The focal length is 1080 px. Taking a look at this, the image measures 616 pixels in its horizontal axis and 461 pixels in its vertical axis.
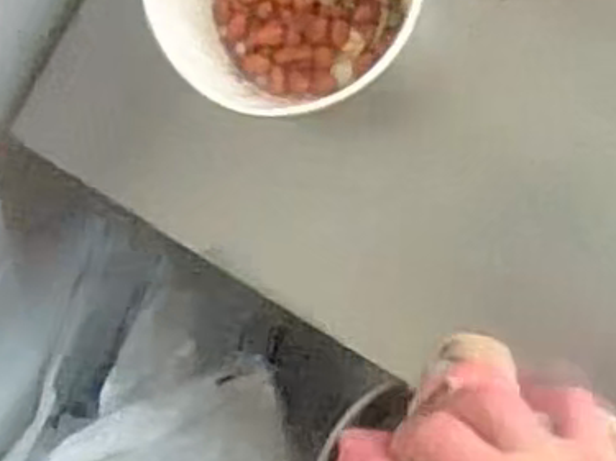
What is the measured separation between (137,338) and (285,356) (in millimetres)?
112

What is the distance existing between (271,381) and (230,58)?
1.223ft

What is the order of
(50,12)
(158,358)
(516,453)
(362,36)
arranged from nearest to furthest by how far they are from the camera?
1. (516,453)
2. (362,36)
3. (50,12)
4. (158,358)

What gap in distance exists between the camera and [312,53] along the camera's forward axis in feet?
1.699

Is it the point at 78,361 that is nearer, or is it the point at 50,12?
the point at 50,12

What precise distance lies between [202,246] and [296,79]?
97 mm

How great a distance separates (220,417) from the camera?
33.06 inches

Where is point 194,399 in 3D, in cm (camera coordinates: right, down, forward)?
(-8.5, 12.7, 83.8)

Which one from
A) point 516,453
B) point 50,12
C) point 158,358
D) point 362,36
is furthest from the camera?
point 158,358

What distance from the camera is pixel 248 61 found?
525 mm

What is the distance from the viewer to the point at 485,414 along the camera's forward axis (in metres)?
0.461

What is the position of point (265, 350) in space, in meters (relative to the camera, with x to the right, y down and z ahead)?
(-0.032, 0.091, 0.842)

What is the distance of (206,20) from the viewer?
0.513 m

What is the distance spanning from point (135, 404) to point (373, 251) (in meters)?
0.332

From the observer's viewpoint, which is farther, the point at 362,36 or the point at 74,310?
the point at 74,310

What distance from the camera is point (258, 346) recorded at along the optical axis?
2.766ft

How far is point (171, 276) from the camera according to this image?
83.6cm

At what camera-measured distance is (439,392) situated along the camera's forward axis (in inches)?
19.15

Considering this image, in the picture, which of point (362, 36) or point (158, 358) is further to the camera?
point (158, 358)

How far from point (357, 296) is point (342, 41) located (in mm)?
135

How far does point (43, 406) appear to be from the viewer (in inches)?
34.45

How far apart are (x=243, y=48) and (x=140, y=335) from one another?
0.365 metres

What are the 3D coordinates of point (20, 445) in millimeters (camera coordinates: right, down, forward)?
(-221, 165, 866)
